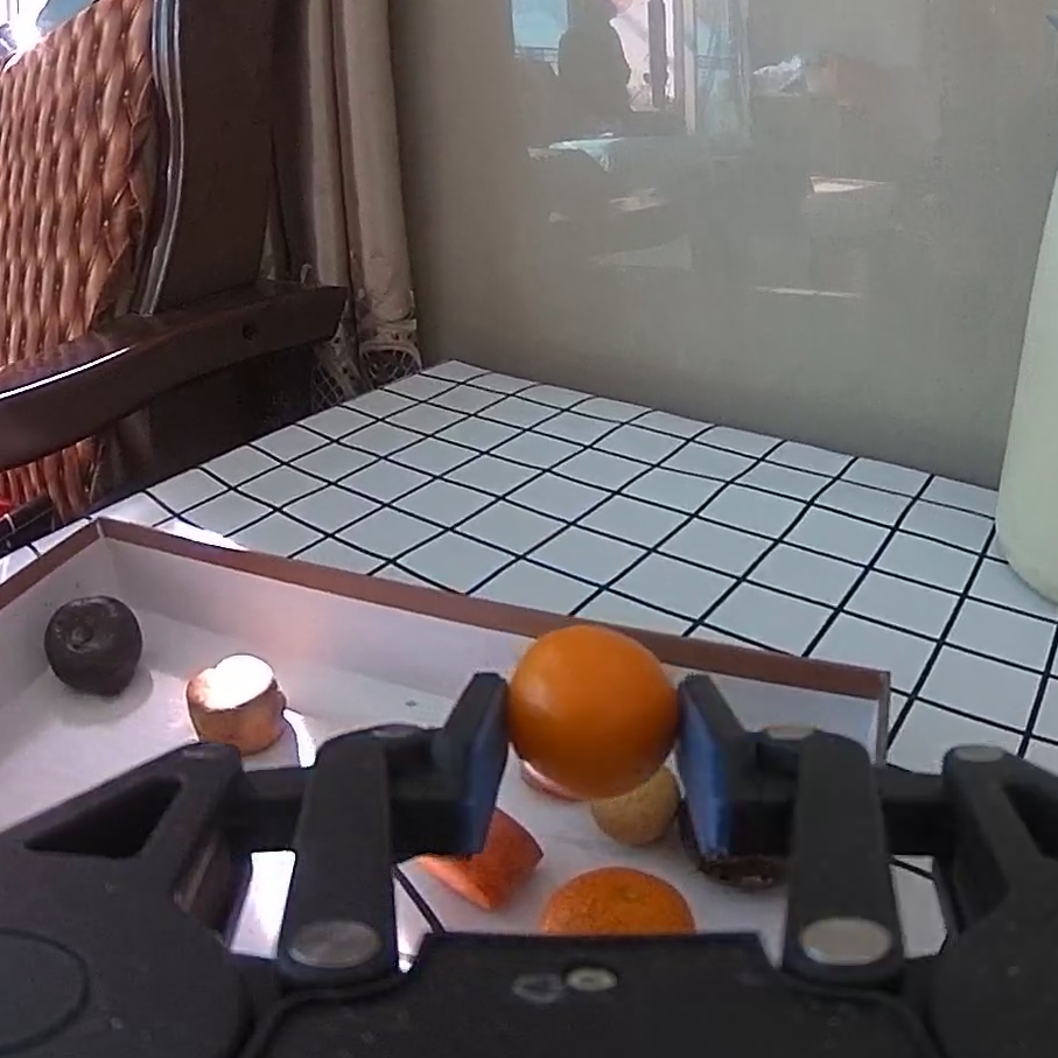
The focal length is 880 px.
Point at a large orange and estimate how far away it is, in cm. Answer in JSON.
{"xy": [591, 715], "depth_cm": 12.7}
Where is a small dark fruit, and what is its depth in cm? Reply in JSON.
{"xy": [92, 636], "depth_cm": 29.8}
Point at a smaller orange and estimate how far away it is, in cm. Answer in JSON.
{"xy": [617, 899], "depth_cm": 19.2}
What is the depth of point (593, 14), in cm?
51.5
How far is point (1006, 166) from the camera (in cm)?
40.6
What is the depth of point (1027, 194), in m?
0.40
